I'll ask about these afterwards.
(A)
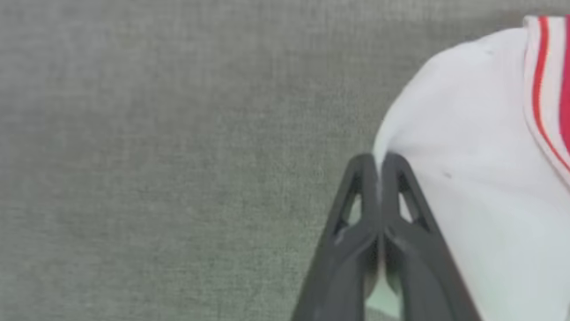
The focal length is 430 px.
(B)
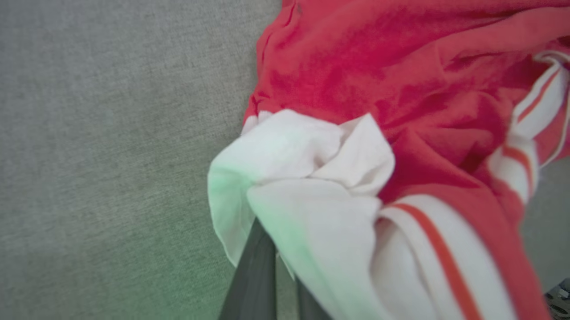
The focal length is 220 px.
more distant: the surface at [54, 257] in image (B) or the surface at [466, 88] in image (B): The surface at [466, 88] in image (B)
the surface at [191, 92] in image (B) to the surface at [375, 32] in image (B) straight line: 113 millimetres
